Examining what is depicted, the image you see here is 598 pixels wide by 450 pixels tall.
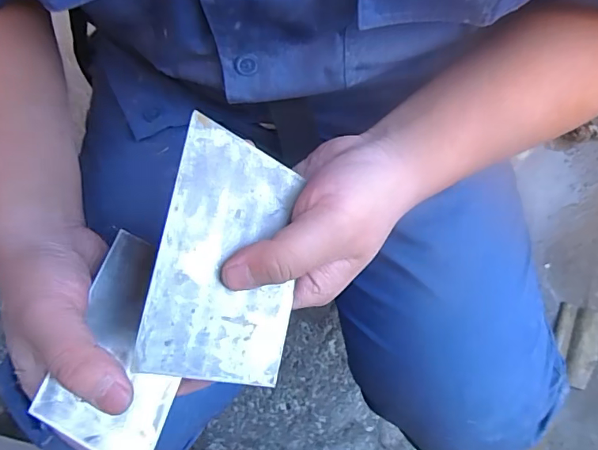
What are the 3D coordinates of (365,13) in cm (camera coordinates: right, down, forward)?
(3.5, -10.9, 23.9)

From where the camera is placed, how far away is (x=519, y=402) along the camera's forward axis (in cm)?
37.0

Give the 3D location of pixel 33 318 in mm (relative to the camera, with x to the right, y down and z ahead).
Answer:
(-123, 43, 213)

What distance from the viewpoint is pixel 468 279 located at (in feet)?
1.247

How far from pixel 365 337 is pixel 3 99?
0.343 m

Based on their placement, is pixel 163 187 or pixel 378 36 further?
pixel 163 187

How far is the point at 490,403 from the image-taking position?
0.367m

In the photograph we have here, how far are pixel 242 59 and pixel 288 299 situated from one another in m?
0.167

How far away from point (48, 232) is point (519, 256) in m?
0.369

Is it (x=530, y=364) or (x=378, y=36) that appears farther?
(x=530, y=364)

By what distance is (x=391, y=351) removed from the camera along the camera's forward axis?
0.405 metres

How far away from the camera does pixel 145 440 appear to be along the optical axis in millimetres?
265

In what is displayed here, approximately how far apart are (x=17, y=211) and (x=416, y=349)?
0.309 meters

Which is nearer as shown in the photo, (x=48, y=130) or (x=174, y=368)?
(x=174, y=368)

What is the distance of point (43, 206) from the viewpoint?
0.272 m

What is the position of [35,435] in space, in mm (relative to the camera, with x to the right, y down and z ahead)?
(-181, 144, 317)

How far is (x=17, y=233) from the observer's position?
25.4 cm

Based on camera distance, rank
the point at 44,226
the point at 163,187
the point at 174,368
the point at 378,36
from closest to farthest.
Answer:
the point at 174,368, the point at 44,226, the point at 378,36, the point at 163,187

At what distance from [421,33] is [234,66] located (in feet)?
0.411

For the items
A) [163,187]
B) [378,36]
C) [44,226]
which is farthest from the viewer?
[163,187]

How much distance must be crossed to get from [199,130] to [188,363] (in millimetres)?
117

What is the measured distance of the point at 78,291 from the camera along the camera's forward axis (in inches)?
9.33

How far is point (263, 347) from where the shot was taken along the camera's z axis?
0.244 m
